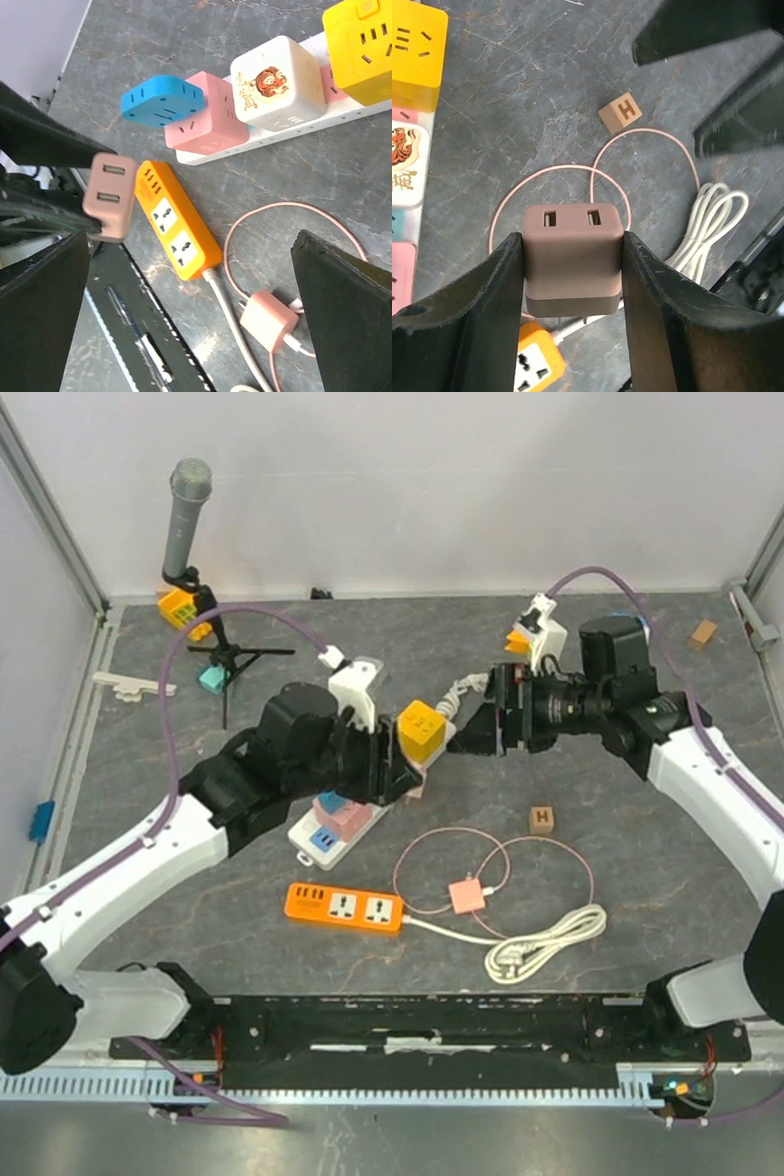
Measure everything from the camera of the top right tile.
How far away from the viewer does the brown two-port USB plug at (x=572, y=259) sit?
A) 0.14 meters
B) 0.24 meters
C) 0.05 meters
D) 0.08 meters
A
How deep is the yellow cube adapter at (x=395, y=53) relative to the fingertips, in the gripper's pointing direction?
A) 0.31 meters
B) 0.14 meters
C) 0.21 meters
B
Side offset from my fingertips to the yellow cube adapter at (x=395, y=53)?
A) 0.12 meters to the left
B) 0.12 meters to the right
A
